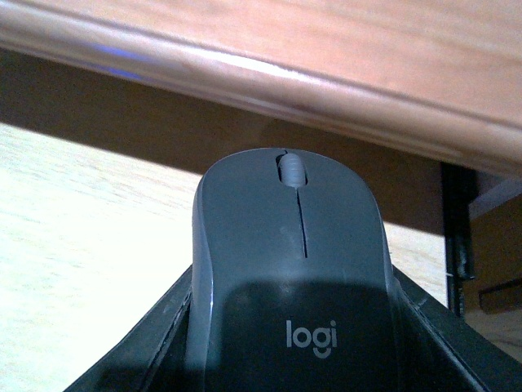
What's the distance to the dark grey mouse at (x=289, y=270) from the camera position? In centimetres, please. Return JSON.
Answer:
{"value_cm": 7.7}
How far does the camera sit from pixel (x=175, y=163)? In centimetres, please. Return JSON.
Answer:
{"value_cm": 17.3}
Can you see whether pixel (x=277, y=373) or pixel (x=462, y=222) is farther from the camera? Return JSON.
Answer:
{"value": "pixel (x=462, y=222)"}
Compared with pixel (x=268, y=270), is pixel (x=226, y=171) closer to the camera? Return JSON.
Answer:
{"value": false}
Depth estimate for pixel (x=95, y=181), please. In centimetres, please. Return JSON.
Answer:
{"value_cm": 16.5}
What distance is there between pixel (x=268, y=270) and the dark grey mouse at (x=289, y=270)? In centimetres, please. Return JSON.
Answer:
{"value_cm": 0.5}
